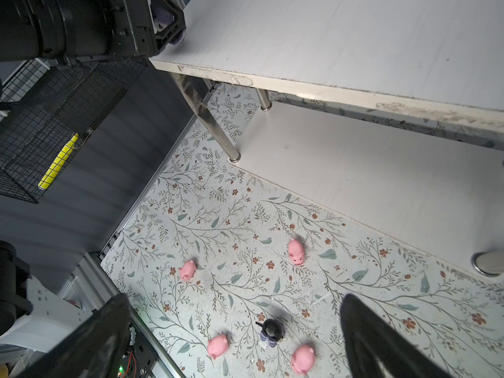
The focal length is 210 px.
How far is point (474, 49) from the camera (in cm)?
13.8
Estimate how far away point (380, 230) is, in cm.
35.8
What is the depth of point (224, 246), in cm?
52.2
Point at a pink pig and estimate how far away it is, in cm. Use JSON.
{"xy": [304, 357], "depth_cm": 36.0}
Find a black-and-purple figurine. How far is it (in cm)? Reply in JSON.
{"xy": [272, 332], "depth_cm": 37.5}
